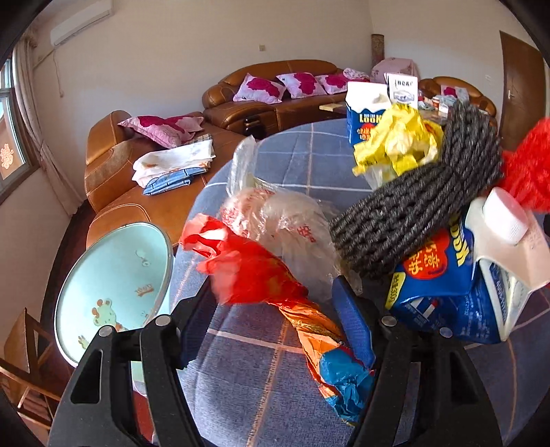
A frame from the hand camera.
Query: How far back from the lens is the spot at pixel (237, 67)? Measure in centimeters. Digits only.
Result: 207.9
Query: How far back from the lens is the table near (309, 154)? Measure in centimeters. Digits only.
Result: 30.6
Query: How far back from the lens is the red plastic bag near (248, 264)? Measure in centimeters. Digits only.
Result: 9.8
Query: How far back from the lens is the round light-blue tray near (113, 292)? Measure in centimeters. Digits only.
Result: 27.7
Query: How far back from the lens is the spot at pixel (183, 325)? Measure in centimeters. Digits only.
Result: 7.0
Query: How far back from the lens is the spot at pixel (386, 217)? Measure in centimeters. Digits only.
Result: 9.5
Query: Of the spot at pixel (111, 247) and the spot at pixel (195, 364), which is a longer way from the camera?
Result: spot at pixel (111, 247)
